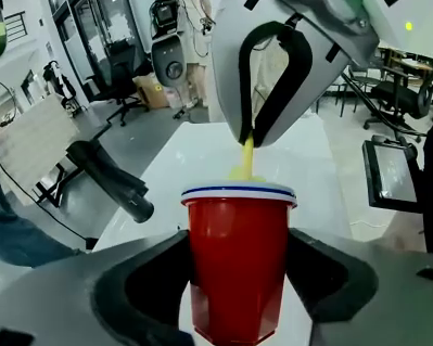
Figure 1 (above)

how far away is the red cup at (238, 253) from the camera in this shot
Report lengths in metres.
0.07 metres
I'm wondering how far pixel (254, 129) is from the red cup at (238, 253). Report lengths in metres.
0.10 metres
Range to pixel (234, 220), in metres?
0.07 metres
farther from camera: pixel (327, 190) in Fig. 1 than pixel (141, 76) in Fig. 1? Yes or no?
No
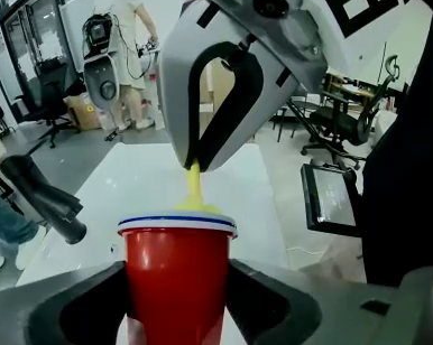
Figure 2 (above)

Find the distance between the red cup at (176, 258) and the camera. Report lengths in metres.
0.07 metres
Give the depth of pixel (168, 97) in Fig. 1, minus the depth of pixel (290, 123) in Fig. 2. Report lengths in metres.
-0.55 metres
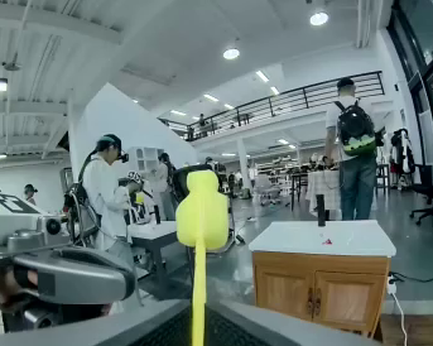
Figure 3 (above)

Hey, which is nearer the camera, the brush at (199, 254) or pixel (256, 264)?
The brush at (199, 254)
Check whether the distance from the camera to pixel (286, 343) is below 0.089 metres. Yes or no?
Yes
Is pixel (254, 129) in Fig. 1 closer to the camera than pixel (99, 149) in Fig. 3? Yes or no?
Yes
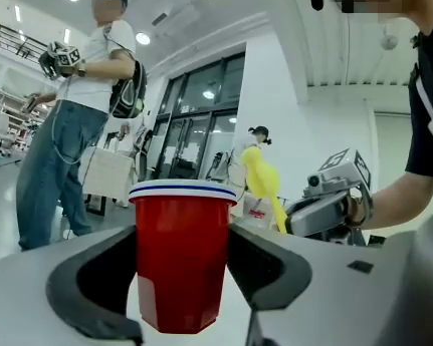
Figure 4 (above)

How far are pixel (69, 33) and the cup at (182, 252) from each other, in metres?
7.47 metres
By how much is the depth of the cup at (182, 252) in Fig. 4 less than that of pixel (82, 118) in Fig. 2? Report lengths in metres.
1.57 metres
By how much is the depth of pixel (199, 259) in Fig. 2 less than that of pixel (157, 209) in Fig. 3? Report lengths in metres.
1.63 metres
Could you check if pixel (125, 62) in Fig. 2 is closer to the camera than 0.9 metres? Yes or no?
No
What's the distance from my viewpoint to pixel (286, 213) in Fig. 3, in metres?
3.79 metres
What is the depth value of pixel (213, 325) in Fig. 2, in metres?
0.07 metres
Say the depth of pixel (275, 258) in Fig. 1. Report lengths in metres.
0.08 metres
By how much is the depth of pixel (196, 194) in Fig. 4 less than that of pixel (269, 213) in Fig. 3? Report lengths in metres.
3.88 metres
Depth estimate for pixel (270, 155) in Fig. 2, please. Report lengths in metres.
1.83 metres
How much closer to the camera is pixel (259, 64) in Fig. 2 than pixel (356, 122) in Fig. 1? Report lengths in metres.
1.29 metres
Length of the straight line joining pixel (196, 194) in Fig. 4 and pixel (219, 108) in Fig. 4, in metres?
3.94 metres
